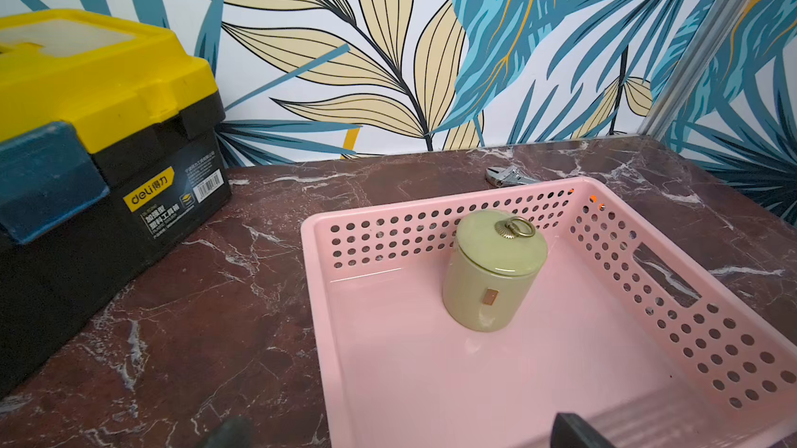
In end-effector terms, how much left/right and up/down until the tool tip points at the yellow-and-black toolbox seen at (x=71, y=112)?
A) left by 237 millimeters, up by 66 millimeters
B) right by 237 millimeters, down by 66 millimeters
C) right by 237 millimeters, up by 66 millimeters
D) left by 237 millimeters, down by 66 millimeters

A)

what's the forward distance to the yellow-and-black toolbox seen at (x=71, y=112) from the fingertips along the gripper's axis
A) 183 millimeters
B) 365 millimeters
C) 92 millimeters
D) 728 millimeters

A)

